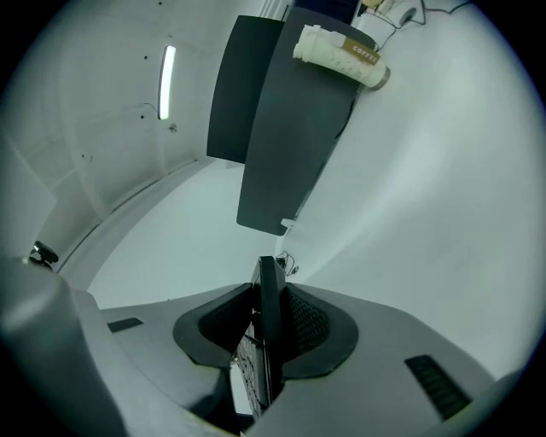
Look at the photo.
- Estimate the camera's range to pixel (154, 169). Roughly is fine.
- 221 centimeters
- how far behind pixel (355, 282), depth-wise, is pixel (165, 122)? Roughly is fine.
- 169 centimeters
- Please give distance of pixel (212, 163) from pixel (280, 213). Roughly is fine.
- 357 centimeters
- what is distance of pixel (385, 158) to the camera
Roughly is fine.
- 16 centimeters
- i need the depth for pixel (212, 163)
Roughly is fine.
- 327 centimeters
